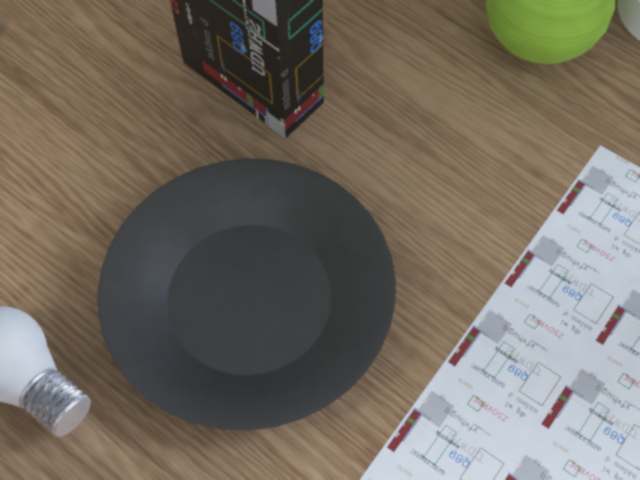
**What is the true 3D distance from the bulb at pixel (36, 376) to the plate at pixel (246, 294) in inches? Round it.**
5 inches

**How far off is the bulb at pixel (36, 376) from whoever took this picture in inches? Round it.**
19 inches

**In three-dimensional space, how far apart are the surface at (31, 160) and the surface at (365, 350) in inches? Round it.**
10 inches

**What's the depth of the surface at (130, 260) in this frame in inches? Round it.**
22 inches

**The plate at pixel (246, 294) is how far from the camera in inches? Round it.**
22 inches

**What's the camera's distance to the surface at (365, 350) in inches? Round it.**
20 inches

